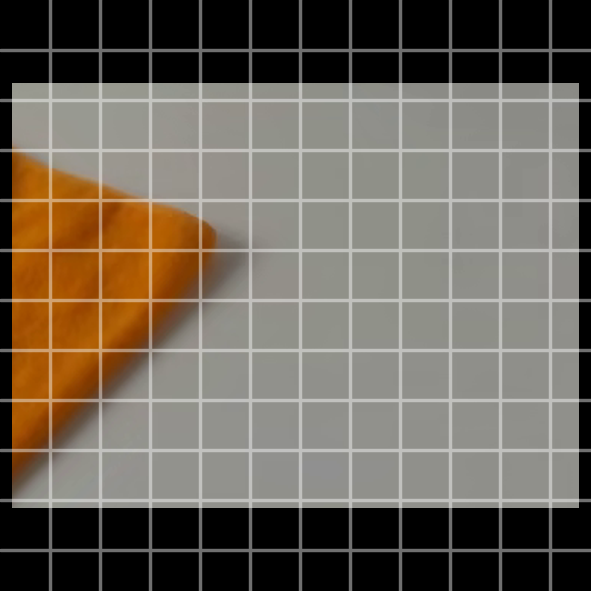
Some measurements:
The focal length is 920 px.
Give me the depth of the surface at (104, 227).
19.6 inches
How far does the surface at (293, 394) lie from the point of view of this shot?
16.4 inches
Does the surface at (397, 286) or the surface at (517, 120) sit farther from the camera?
the surface at (517, 120)
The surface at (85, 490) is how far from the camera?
15.1 inches
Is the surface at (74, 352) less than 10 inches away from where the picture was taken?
no
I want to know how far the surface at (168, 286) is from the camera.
18.3 inches
